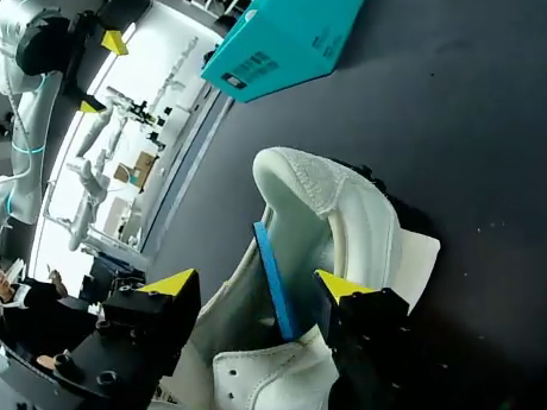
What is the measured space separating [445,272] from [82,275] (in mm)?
5634

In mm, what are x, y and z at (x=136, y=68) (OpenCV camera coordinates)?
(-2531, -2489, 3597)

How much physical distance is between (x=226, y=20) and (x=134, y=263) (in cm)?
434.1

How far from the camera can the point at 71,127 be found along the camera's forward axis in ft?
10.817

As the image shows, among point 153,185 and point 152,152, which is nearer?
point 153,185

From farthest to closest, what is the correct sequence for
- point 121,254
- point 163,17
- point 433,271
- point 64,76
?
1. point 163,17
2. point 121,254
3. point 64,76
4. point 433,271

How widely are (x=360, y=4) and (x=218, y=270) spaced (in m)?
0.516

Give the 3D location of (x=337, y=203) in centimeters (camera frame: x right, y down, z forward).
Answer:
(2.7, 0.0, 10.6)

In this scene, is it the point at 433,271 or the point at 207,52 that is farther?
the point at 207,52

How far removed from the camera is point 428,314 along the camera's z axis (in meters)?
0.125

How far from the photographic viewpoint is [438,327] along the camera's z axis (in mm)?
116

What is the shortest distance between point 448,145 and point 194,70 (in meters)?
4.747

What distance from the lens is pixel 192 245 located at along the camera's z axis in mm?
508

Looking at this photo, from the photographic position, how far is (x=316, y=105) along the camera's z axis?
0.323 meters

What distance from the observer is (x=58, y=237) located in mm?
3535

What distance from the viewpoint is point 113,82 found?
3.478 meters

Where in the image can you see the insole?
(275, 282)

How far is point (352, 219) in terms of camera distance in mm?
106
